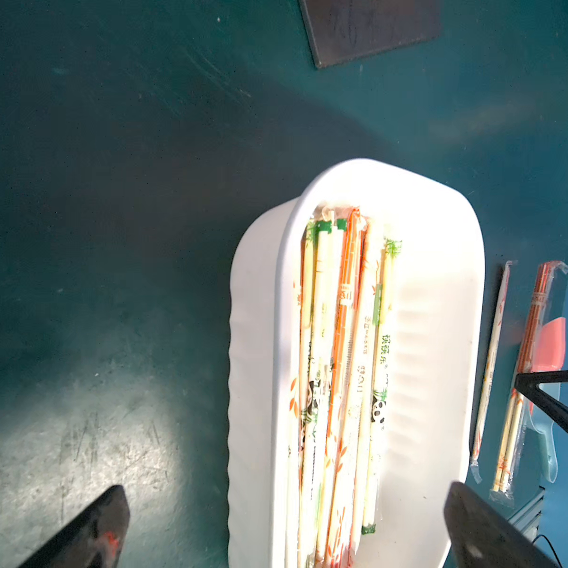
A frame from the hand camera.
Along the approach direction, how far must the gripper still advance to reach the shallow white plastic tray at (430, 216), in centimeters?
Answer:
11.7 cm
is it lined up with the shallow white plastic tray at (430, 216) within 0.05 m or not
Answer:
No
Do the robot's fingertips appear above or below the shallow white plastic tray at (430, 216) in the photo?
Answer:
Below
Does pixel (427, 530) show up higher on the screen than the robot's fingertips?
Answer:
No
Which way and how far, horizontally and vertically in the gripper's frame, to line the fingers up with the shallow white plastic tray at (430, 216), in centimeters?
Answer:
8.0 cm to the right / 4.5 cm up
